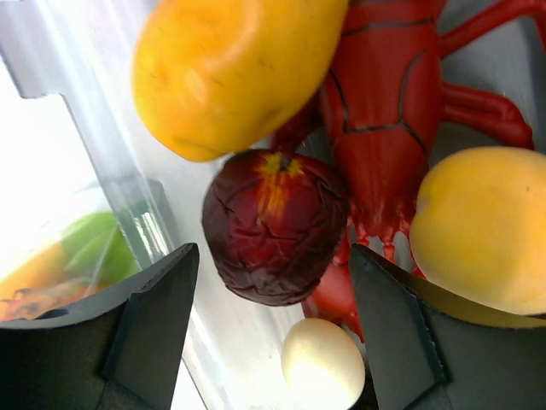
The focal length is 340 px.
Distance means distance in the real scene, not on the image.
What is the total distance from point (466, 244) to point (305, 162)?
64 mm

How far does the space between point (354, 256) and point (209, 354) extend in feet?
0.666

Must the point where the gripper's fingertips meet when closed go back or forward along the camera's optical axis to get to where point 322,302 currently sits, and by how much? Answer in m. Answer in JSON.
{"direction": "forward", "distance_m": 0.044}

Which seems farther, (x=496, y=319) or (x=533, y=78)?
(x=533, y=78)

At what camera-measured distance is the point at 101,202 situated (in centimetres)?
26.6

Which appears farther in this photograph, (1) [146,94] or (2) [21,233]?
(2) [21,233]

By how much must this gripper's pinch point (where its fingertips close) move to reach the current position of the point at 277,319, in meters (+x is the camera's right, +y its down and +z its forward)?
(0.003, 0.064, 0.101)

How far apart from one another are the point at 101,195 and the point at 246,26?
218 mm

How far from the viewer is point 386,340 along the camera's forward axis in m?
0.101

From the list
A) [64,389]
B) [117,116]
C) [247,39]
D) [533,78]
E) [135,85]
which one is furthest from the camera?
[117,116]

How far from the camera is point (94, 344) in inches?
2.56

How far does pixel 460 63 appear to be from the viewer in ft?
0.480

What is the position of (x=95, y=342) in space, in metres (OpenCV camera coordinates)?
(-0.036, 0.026, 0.065)

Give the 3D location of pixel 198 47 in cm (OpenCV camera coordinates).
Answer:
(-2.3, -4.8, 9.8)

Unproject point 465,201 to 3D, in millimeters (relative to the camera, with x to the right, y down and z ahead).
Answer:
(63, -2, 110)

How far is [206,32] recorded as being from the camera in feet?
0.315

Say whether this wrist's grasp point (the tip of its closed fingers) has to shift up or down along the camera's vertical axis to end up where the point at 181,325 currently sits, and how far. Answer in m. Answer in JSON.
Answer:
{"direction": "down", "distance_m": 0.024}

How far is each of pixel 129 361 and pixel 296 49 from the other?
0.097 metres

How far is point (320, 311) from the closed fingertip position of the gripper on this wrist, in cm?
6.8

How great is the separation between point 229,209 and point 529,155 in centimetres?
10.4

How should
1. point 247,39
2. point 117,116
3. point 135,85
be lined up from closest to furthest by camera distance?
point 247,39 → point 135,85 → point 117,116

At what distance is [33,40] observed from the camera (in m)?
0.118

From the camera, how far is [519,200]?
0.334ft

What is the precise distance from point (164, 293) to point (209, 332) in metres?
0.191

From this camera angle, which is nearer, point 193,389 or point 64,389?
point 64,389

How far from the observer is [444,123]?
152 millimetres

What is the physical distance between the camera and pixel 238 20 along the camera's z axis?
3.68 inches
